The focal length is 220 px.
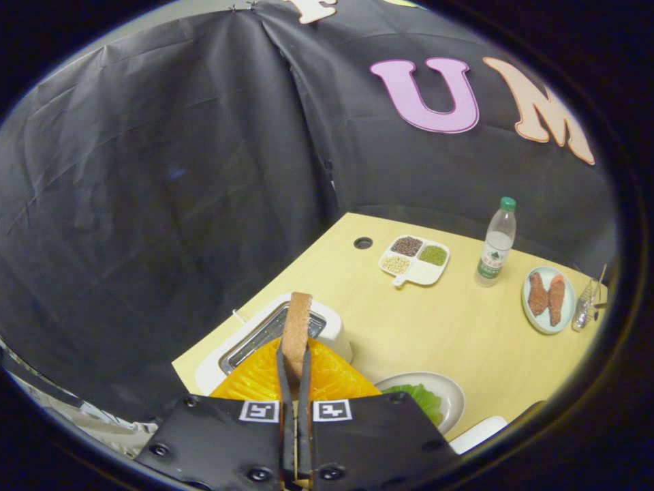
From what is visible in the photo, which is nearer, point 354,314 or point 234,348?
point 234,348

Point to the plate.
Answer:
(458, 392)

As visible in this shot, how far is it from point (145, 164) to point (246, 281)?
23.84 inches

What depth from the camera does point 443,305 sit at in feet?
1.362

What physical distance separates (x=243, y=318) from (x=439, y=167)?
0.758 metres

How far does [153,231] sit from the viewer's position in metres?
0.520

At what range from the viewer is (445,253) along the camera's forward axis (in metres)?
0.514

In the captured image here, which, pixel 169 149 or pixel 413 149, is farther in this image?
pixel 413 149

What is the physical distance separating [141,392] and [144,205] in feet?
3.210

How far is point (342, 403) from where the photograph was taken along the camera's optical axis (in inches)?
2.45

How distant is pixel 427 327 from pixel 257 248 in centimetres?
65.0

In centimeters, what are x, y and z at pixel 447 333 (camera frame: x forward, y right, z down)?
(35.9, 24.4, 19.1)

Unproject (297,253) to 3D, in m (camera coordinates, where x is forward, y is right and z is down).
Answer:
(0.943, -0.125, 0.038)

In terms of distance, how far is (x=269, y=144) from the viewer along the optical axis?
708 millimetres

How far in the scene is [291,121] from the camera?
0.703 metres

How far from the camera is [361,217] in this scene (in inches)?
30.62

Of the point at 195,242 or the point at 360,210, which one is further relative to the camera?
the point at 360,210

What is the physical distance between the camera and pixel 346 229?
2.409ft

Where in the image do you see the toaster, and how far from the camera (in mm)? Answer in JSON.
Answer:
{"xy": [332, 326], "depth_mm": 251}
